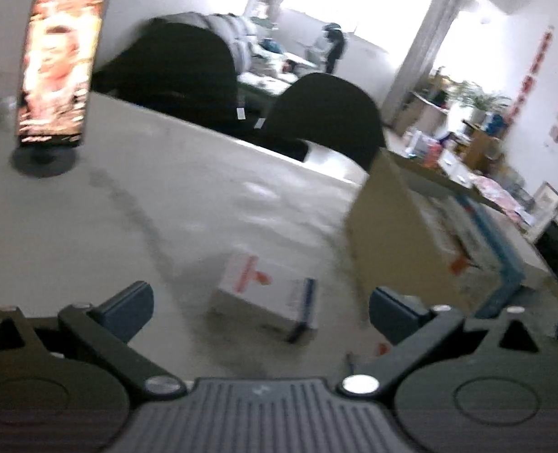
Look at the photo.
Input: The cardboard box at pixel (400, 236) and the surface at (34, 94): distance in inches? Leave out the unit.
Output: 15.0
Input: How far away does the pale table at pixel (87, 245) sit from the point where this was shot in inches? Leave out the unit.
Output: 10.3
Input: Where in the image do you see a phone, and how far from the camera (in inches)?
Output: (57, 68), 9.6 inches
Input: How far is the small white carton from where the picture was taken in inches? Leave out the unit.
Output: 10.4
